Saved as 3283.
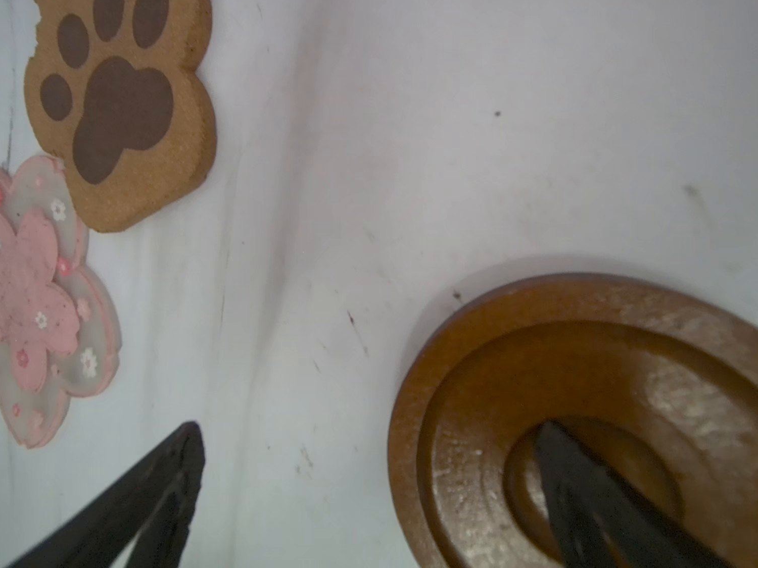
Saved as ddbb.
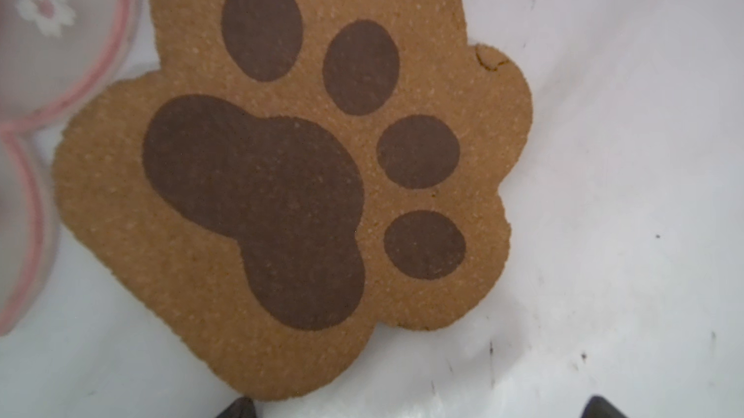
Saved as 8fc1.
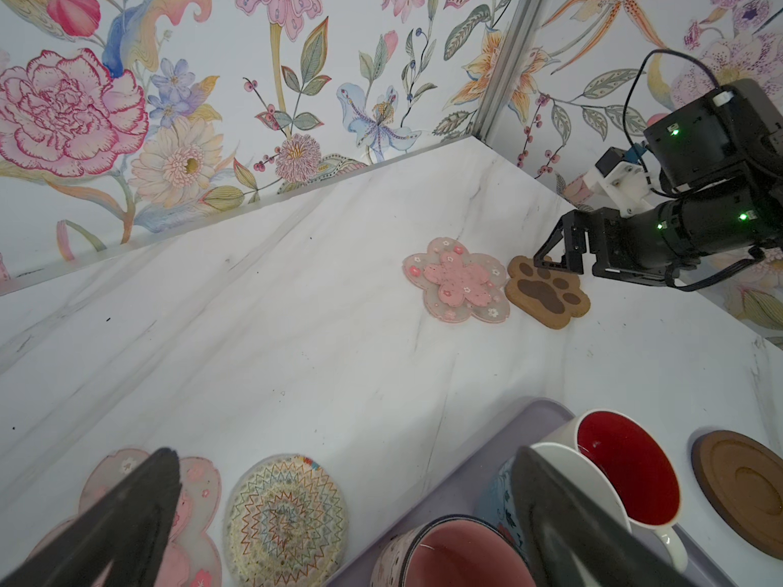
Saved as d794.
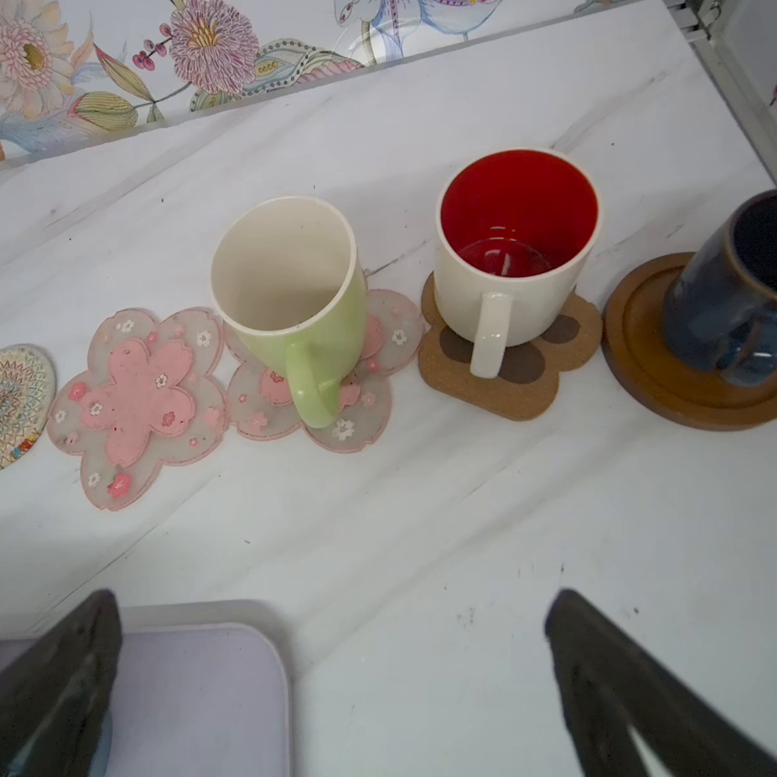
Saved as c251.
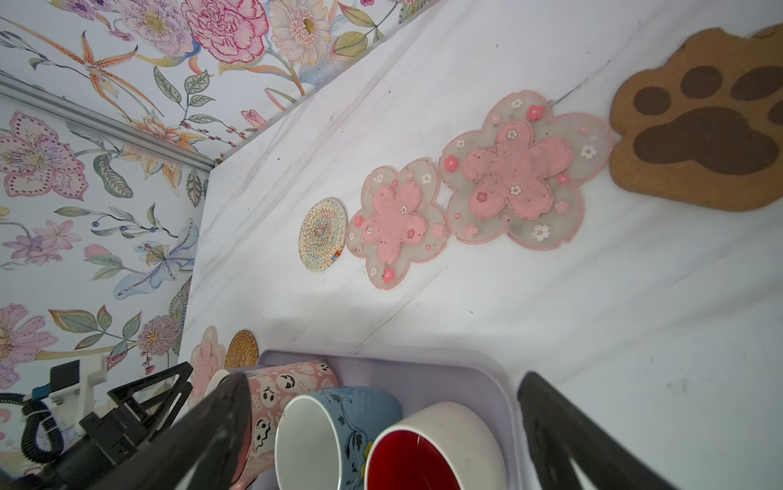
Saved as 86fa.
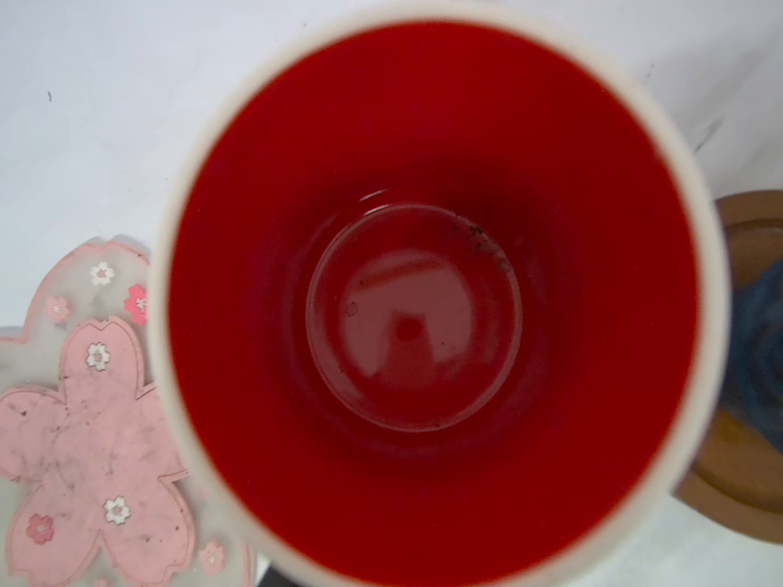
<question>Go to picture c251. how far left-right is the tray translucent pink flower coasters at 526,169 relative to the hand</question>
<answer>142mm right.</answer>
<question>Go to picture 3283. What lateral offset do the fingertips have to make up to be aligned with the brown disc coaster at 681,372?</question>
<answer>76mm right.</answer>
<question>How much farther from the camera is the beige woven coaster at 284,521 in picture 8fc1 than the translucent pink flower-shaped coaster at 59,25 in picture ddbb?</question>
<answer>224mm.</answer>
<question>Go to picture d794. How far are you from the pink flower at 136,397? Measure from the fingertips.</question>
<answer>288mm.</answer>
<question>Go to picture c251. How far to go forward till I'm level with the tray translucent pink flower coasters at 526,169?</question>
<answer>196mm.</answer>
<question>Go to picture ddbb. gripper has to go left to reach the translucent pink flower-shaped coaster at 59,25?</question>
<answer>Yes.</answer>
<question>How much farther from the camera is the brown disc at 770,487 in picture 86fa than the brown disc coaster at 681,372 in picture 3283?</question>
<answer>38mm.</answer>
